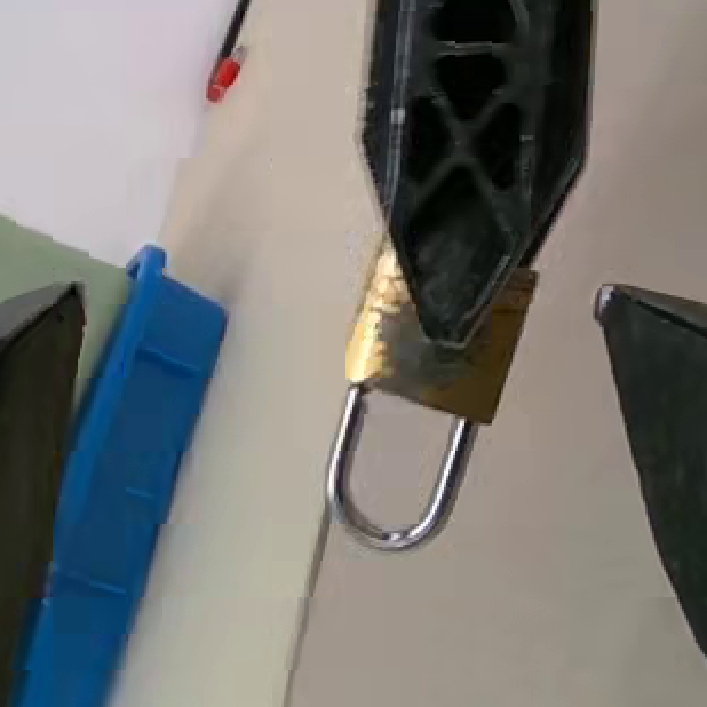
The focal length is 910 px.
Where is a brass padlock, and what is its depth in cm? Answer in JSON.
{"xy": [392, 358], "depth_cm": 11.7}
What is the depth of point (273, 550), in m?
0.339
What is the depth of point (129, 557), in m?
0.421
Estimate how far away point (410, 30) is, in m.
0.100
